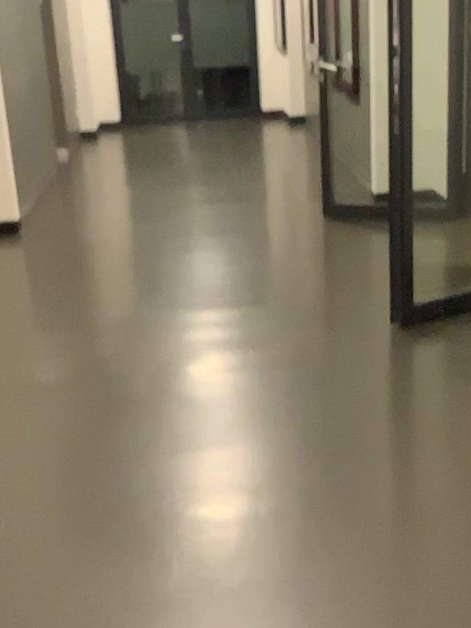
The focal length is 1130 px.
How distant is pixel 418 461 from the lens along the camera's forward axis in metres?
3.67

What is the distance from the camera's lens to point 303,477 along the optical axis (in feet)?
11.8

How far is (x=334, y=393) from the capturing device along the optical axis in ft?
14.2

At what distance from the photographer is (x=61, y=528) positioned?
336 centimetres

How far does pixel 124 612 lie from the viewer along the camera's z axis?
2.86 meters

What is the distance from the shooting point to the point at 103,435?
13.4 feet

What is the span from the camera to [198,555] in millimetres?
3141
